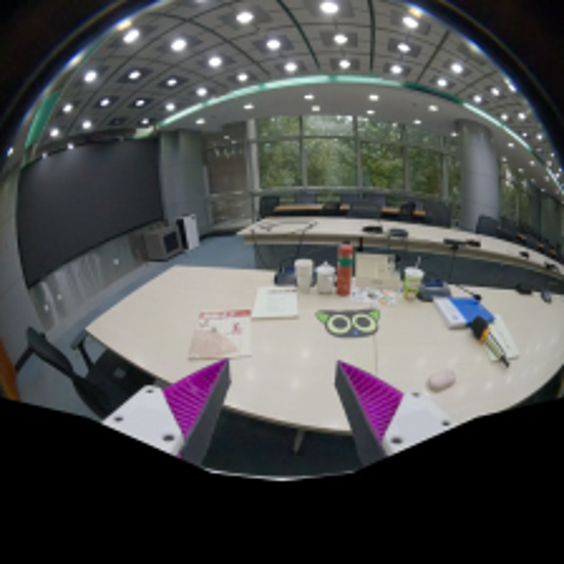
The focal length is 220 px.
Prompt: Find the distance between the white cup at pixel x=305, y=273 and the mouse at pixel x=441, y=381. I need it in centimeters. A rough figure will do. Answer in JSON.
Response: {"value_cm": 69}

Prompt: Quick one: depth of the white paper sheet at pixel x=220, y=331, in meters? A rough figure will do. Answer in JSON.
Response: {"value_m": 0.77}

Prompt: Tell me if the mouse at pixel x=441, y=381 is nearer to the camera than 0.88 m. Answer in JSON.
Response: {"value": true}

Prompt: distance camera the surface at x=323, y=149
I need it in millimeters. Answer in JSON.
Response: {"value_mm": 4573}

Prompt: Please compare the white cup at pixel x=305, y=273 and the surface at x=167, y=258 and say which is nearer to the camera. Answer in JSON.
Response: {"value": "white cup at pixel x=305, y=273"}

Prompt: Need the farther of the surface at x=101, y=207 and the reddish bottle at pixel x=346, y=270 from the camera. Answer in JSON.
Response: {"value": "surface at x=101, y=207"}

